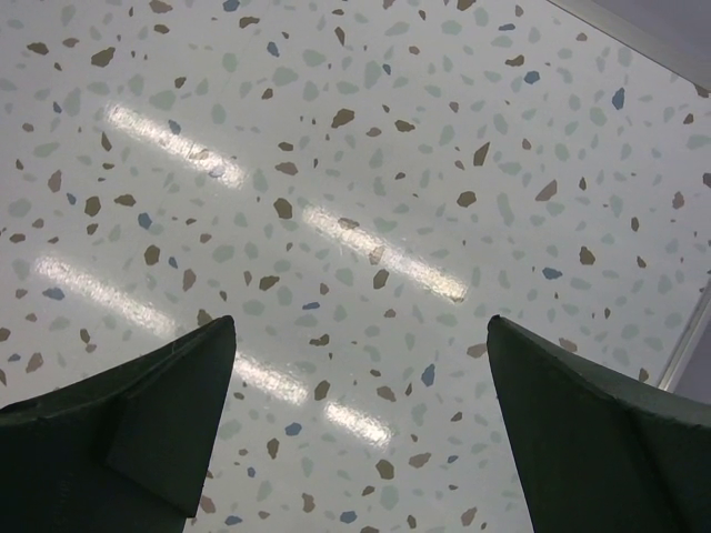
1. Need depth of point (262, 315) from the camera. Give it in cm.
41.1 centimeters
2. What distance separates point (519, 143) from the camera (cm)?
42.1 centimeters
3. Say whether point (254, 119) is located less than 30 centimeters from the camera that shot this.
No
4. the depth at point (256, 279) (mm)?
410 millimeters
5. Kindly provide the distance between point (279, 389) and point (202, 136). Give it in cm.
24.8 centimeters
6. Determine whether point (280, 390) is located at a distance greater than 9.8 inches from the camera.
Yes
